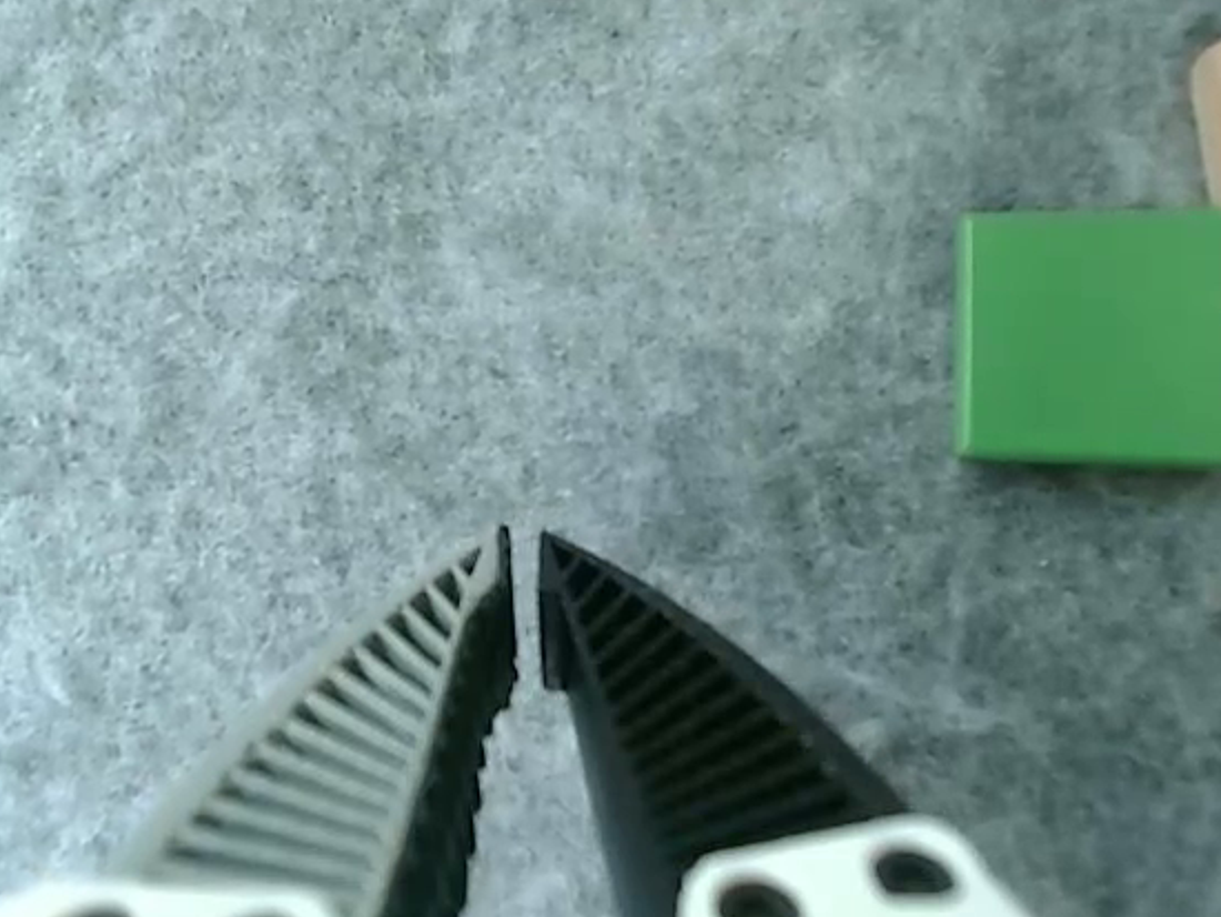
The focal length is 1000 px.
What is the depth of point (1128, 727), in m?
0.132
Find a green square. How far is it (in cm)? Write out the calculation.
Pixel: (1100, 334)
Edge pixels: (1101, 212), (1101, 462)
Size in pixels = 462 - 212 = 250 px
Real size ≈ 3.3 cm
Distance from the camera = focal length × real size / size in pixels = 1000 × 3.3 / 250 = 13.2 cm
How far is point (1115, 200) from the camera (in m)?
0.138
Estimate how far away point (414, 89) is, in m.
0.162
